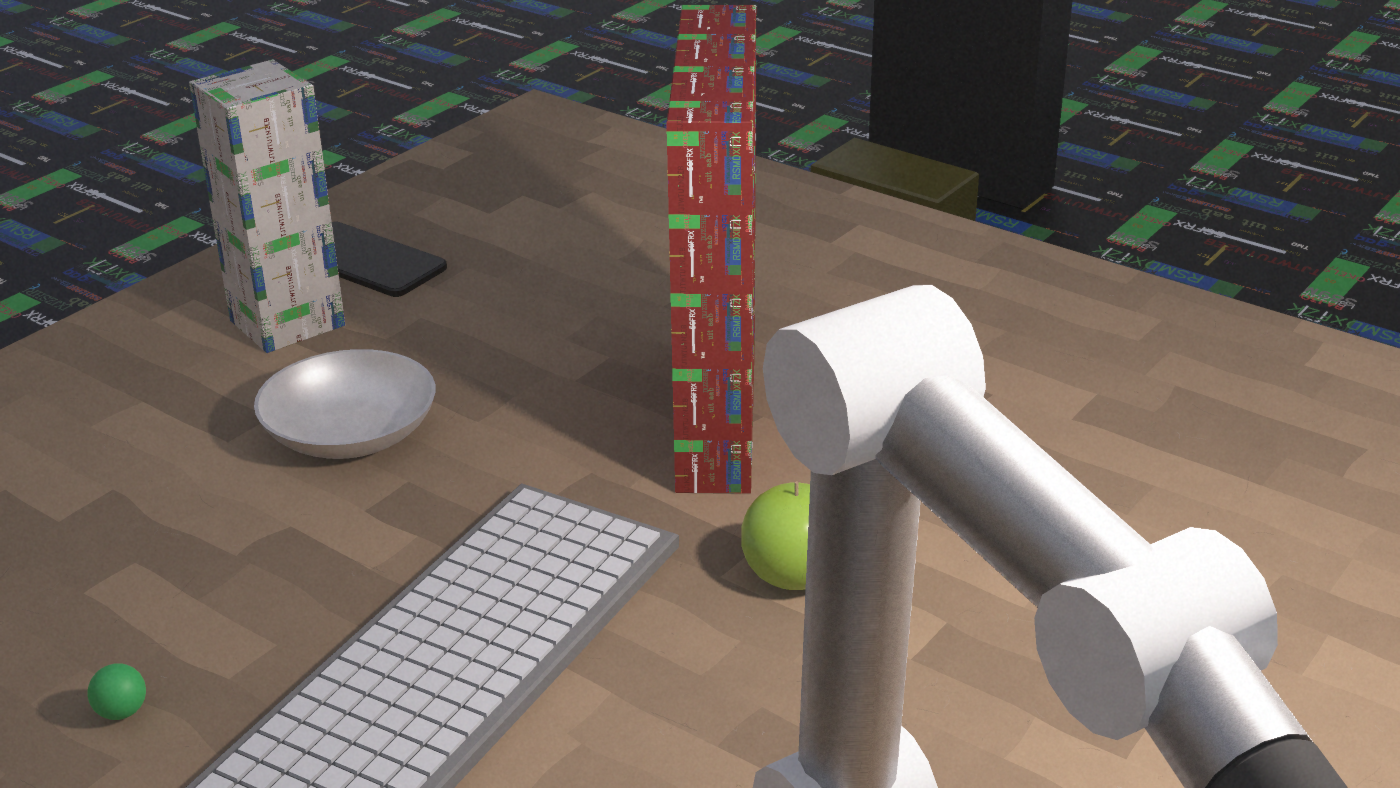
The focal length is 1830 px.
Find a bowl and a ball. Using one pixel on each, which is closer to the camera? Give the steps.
Bowl: pixel (345, 402), depth ≈ 141.7 cm
Ball: pixel (116, 691), depth ≈ 110.2 cm
Comparison: 110.2 < 141.7
Answer: ball
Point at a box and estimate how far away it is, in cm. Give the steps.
Pixel: (713, 246)
Opposite edges: (669, 249), (754, 249)
Apparent size = 754 - 669 = 85 px
Physical size ≈ 5.6 cm
Distance from the camera = focal length * physical size / apparent size = 1830 * 5.6 / 85 = 120.6 cm
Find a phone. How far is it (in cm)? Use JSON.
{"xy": [382, 261], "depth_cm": 160.5}
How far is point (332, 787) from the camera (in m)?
1.047
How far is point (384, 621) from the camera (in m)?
1.172
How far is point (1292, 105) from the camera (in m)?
3.857
